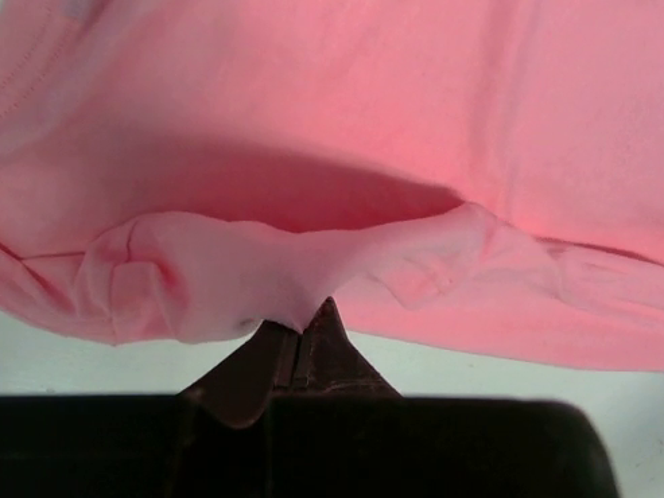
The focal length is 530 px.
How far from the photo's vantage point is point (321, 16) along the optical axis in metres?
0.20

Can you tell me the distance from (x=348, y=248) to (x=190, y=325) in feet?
0.25

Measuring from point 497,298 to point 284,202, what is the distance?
149mm

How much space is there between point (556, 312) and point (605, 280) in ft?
0.12

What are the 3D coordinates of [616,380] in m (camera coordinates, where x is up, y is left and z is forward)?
(-0.105, -0.227, 0.421)

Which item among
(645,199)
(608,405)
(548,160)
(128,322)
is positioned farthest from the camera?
(608,405)

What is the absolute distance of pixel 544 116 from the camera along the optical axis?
0.846 ft

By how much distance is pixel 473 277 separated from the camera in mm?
297

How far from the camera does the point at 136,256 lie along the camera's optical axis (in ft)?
0.73

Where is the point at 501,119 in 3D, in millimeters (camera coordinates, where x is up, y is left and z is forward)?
(62, -81, 251)

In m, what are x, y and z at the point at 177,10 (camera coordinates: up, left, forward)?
(0.085, 0.055, 0.185)

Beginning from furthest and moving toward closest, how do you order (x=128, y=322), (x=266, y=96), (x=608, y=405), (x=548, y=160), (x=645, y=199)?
(x=608, y=405), (x=645, y=199), (x=548, y=160), (x=128, y=322), (x=266, y=96)

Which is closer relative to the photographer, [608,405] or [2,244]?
[2,244]

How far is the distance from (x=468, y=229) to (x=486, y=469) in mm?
243

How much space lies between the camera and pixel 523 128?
258mm

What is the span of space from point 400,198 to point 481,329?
119 mm

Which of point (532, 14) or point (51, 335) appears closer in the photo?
point (532, 14)

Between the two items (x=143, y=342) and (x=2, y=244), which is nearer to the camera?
(x=2, y=244)

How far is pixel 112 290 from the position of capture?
22.7cm

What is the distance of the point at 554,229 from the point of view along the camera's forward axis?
0.30 m

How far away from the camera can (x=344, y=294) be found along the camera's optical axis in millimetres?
281

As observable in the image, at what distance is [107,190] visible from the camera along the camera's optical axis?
219 millimetres

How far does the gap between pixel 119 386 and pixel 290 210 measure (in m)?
0.14
